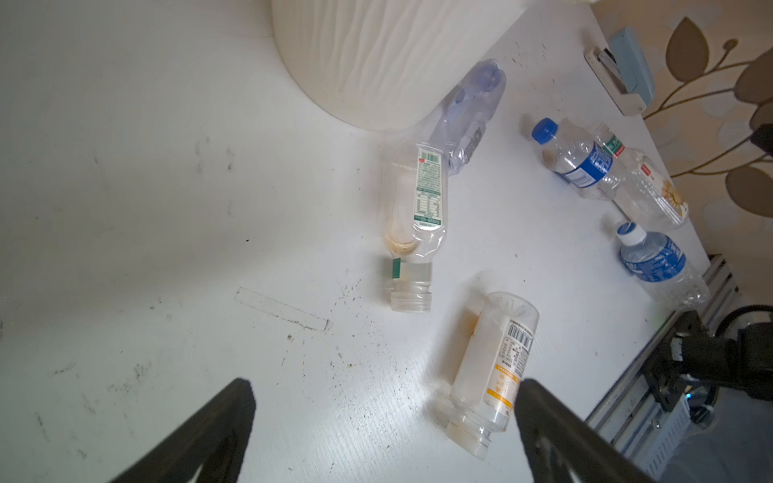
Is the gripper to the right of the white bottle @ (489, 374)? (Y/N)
N.
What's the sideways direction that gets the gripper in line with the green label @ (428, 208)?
Right.
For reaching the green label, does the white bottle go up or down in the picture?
Up.
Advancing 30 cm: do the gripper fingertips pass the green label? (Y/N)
Y.
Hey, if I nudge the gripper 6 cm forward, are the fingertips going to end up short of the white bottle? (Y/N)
Y.
